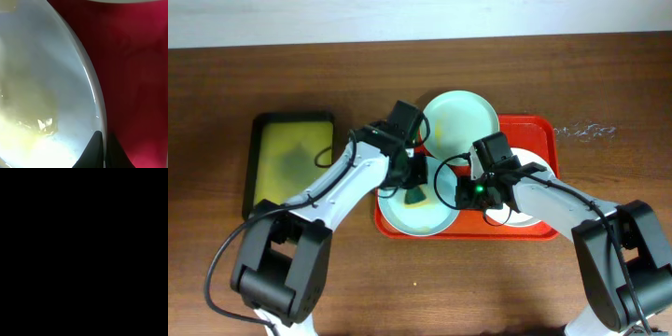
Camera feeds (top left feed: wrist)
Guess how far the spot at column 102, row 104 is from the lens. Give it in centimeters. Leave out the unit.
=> 9.5
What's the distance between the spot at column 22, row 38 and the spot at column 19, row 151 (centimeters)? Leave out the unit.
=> 9.8
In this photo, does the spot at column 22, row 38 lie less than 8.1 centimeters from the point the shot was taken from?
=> No.
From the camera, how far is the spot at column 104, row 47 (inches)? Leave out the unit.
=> 3.5
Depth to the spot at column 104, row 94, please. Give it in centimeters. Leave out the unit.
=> 9.4
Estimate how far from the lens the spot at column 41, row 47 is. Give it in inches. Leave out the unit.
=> 4.2
